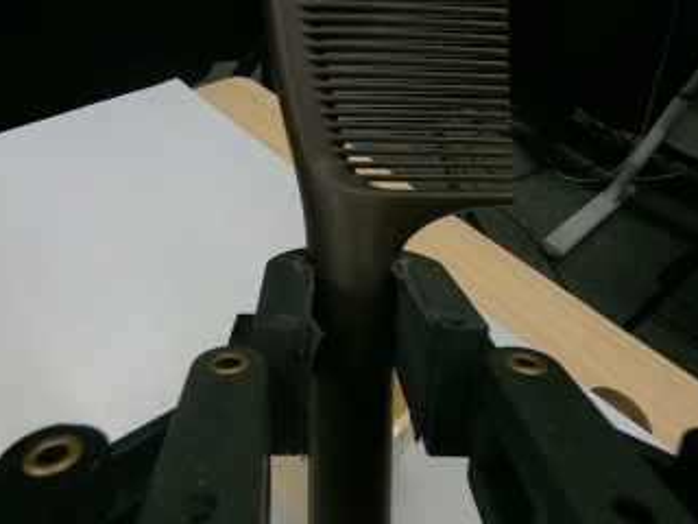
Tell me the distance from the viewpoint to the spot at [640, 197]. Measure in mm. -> 1607
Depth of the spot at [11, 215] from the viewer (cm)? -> 36.6
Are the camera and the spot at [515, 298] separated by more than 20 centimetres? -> yes
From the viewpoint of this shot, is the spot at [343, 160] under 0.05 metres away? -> no
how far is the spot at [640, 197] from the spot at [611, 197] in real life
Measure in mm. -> 168
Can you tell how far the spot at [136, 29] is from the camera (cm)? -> 97.5
